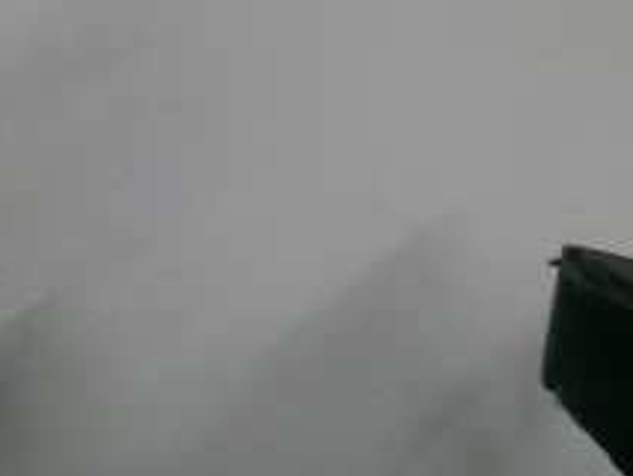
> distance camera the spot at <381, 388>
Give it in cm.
11.8 cm.
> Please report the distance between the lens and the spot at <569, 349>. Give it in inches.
3.7 in.
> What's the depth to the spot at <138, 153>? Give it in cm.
12.6 cm.
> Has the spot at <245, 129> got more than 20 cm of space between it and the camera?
No.
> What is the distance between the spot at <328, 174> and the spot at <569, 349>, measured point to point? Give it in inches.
2.3 in.
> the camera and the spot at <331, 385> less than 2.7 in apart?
No.
